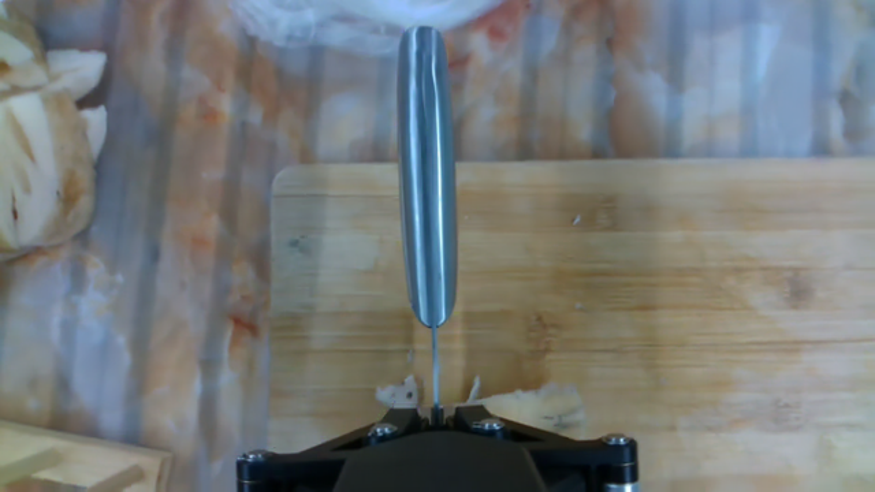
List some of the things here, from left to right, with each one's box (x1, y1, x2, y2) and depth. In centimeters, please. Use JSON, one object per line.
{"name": "cut pale vegetable", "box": [0, 92, 94, 254], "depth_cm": 30.8}
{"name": "cut pale vegetable", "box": [0, 11, 48, 92], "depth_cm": 30.2}
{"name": "cut pale vegetable", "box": [46, 49, 107, 100], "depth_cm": 33.4}
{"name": "cut pale vegetable", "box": [79, 107, 107, 159], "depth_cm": 33.0}
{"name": "wooden cutting board", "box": [269, 160, 875, 491], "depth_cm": 31.0}
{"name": "white vegetable piece", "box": [376, 376, 420, 409], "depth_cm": 30.6}
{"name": "clear plastic bag", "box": [611, 0, 867, 157], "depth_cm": 34.0}

